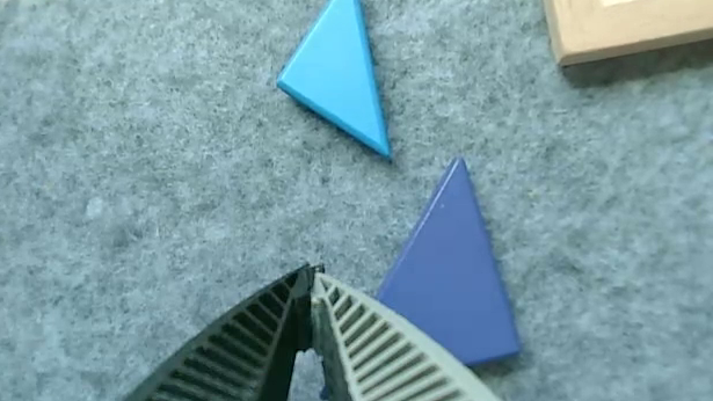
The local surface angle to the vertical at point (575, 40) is 88°.
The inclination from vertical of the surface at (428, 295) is 89°.
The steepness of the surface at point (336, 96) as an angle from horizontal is 0°.
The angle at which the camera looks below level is 80°.
